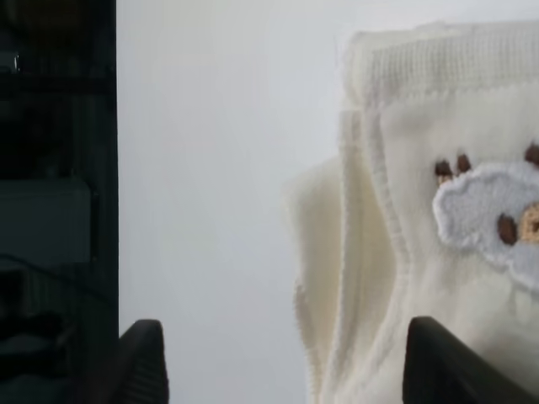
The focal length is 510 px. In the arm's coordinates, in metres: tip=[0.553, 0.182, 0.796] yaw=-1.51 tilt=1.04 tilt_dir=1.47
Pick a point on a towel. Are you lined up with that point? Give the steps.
Towel: at (420, 270)
Going straight down, the gripper lands at: (411, 292)
Gap right in the picture ≈ 0.002 m
Gap up in the picture ≈ 0.007 m
Picture right, in the arm's axes = (cos(yaw), sin(yaw)) = (cos(-1.51), sin(-1.51)) = (0.061, -0.998)
Picture up, in the arm's axes = (-sin(yaw), cos(yaw)) = (0.998, 0.061)
Move = gap right · picture right + gap up · picture up = 0.002 · (0.061, -0.998) + 0.007 · (0.998, 0.061) = (0.007, -0.002) m
Goal = tip + move = (0.553, 0.182) + (0.007, -0.002) = (0.560, 0.180) m
Distance to move = √(0.007² + (-0.002)²) = 0.007 m
Lined up (within 0.02 m)? 0.007 < 0.02, so yes
